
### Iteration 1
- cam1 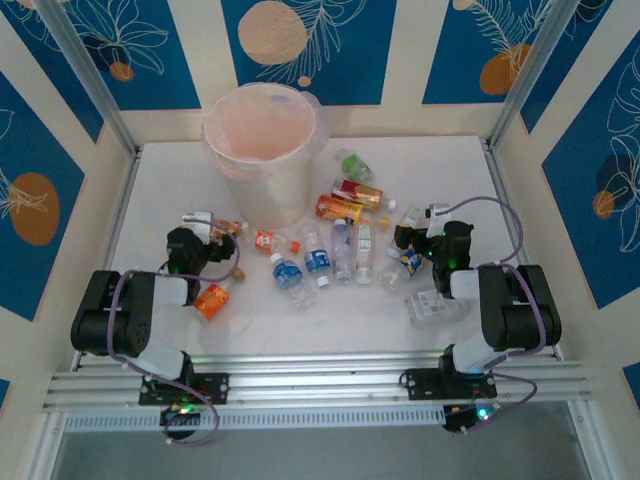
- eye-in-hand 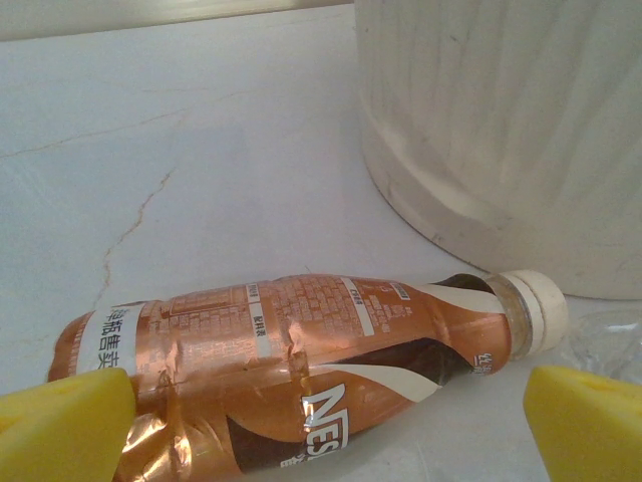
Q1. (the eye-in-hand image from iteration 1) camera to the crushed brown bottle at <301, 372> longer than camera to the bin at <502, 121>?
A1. No.

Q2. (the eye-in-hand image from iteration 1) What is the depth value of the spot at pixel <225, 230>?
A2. 21 centimeters.


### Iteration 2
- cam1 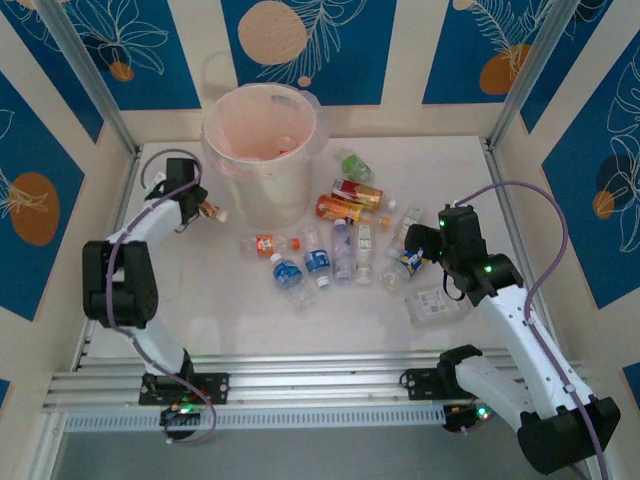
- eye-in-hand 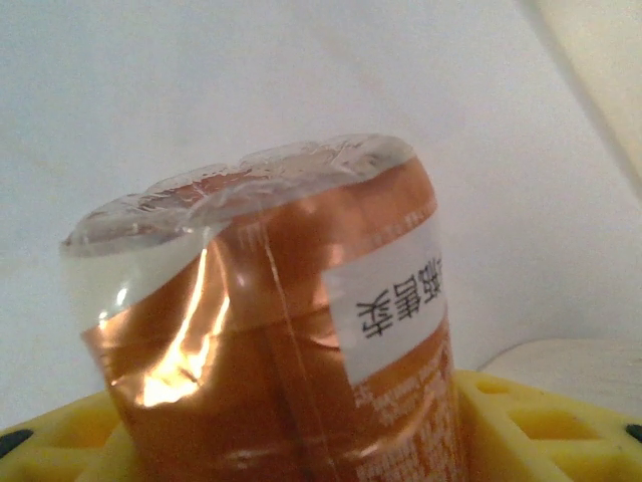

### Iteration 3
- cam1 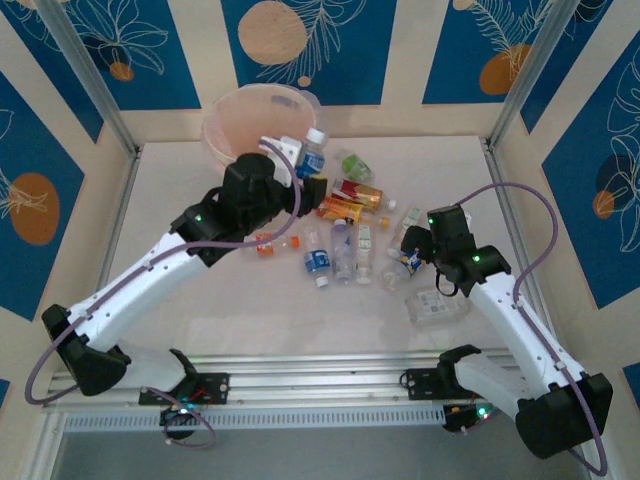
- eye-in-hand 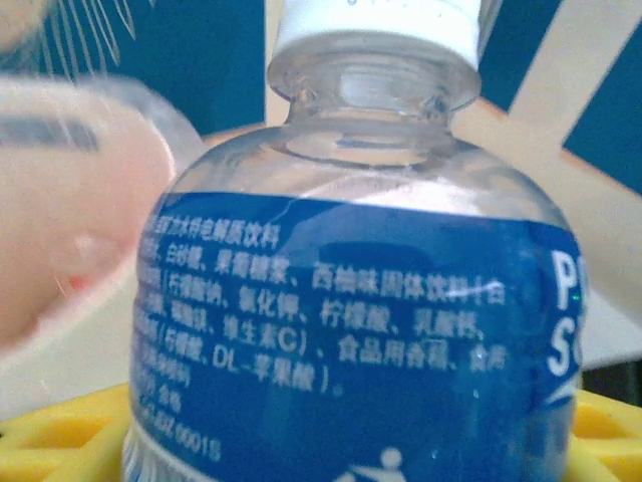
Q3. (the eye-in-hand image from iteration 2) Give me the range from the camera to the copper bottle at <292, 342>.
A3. 5 centimeters.

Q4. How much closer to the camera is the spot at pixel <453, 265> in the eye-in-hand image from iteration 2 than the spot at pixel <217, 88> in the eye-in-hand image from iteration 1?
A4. 6 centimeters.

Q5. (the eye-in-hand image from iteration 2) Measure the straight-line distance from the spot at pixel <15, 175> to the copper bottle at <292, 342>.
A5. 17 centimeters.

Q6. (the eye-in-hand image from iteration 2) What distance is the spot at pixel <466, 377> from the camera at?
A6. 8 centimeters.

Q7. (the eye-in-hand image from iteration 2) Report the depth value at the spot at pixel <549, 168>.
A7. 28 centimeters.

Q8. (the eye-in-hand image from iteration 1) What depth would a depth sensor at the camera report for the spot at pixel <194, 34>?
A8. 36 centimeters.

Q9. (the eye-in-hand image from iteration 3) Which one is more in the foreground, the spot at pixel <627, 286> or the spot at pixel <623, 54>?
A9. The spot at pixel <623, 54>.

